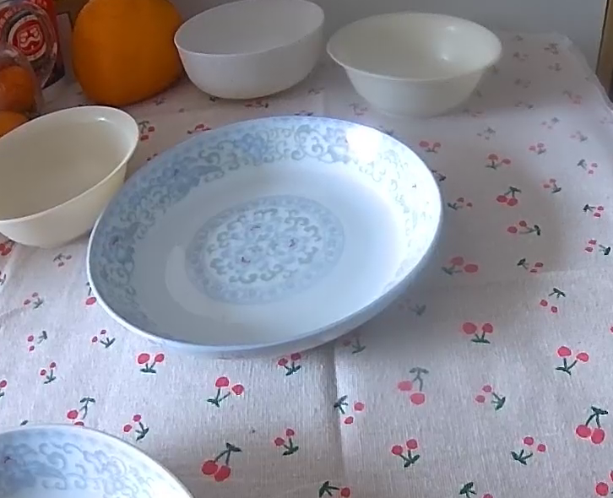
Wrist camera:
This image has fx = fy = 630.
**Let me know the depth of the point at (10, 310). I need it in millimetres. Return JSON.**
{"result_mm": 314}

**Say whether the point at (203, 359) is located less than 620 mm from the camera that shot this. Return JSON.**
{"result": true}

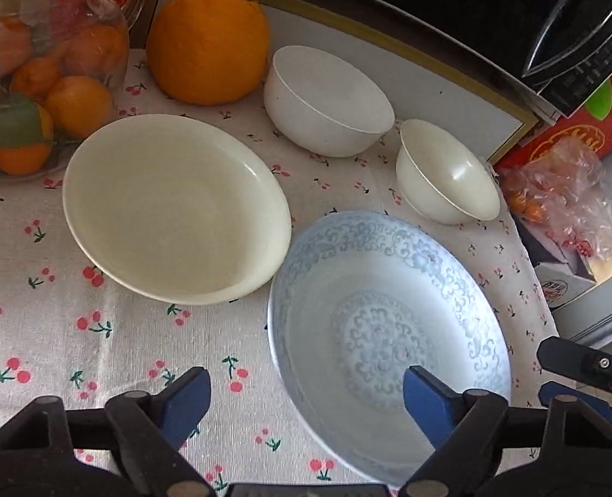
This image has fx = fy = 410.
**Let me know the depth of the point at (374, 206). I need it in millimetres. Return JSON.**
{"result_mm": 308}

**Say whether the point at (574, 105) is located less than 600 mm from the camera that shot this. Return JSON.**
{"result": true}

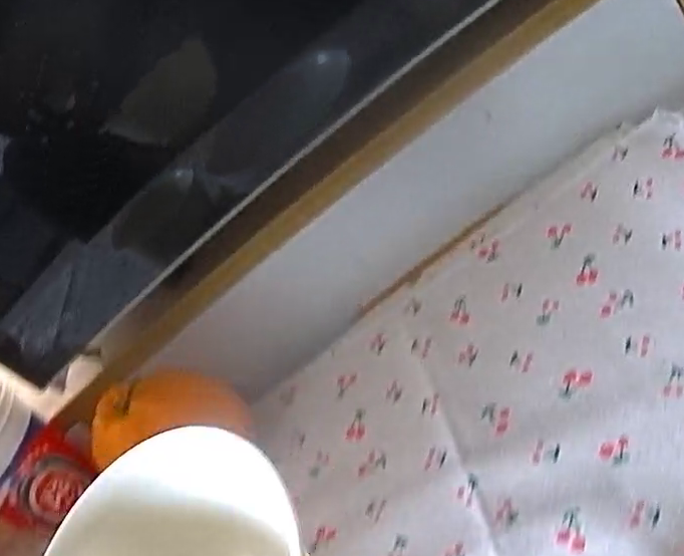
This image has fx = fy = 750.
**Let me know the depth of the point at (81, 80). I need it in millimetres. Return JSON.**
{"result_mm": 324}

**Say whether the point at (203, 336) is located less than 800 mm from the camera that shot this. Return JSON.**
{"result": true}

